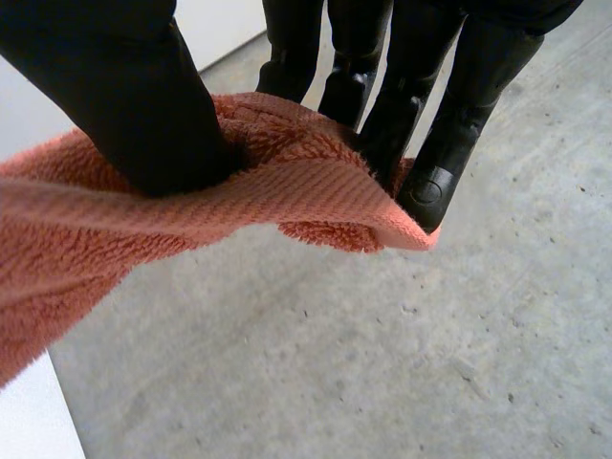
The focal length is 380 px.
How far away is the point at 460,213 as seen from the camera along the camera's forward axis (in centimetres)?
68.8

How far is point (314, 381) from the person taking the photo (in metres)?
0.607

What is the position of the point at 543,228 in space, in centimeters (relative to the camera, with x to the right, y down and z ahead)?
(42.1, 0.3, 65.4)

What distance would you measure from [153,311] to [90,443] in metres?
0.230

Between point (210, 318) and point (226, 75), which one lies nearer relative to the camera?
point (210, 318)

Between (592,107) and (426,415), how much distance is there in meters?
0.671

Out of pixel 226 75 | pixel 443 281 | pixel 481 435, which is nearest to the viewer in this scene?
pixel 481 435

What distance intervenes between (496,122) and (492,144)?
0.056 meters

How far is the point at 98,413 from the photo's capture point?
0.638m

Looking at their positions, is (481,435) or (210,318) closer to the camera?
(481,435)

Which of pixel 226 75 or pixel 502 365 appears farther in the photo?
pixel 226 75

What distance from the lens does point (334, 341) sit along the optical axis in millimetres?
628

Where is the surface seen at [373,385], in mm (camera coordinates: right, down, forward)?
(111, 251, 591)

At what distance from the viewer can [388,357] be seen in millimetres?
605

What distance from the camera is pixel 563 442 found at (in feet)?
1.720

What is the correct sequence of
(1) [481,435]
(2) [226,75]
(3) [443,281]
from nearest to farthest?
(1) [481,435]
(3) [443,281]
(2) [226,75]

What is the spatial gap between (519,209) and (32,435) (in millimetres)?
859

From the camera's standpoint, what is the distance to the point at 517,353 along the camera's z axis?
57.9 cm

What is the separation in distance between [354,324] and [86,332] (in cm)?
50.0

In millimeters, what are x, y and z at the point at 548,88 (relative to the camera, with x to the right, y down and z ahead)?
(508, -286, 772)

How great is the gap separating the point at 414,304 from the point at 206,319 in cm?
36.7

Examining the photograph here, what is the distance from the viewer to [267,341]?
0.645 meters

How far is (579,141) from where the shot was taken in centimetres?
71.2
